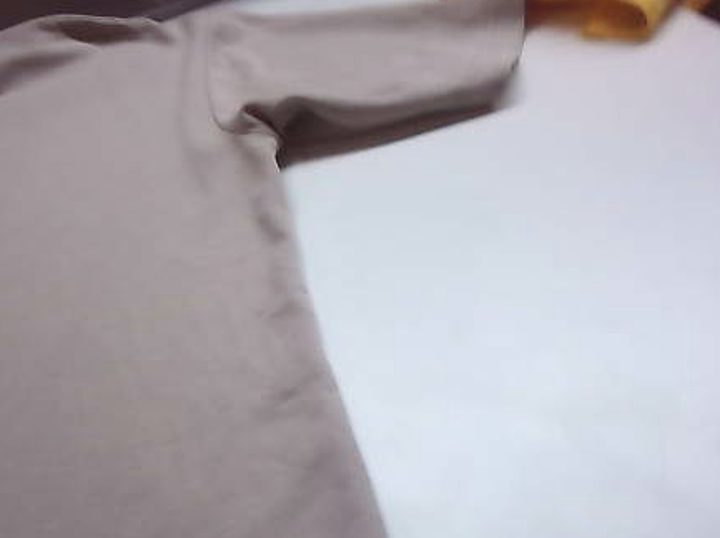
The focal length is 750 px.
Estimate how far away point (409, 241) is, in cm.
38.2
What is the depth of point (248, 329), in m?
0.355
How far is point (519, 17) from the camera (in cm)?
52.1
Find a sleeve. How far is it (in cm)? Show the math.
Location: (353, 72)
Endpoints: (210, 81), (517, 54)
Size in pixels = √((517 − 210)² + (81 − 54)²) = 308 px
Physical size ≈ 21.1 cm
Distance = focal length × physical size ÷ size in pixels = 750 × 21.1 ÷ 308 = 51.4 cm
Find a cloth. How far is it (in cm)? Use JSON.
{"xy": [624, 7], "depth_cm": 49.7}
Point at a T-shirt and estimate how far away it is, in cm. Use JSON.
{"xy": [87, 467], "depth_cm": 31.5}
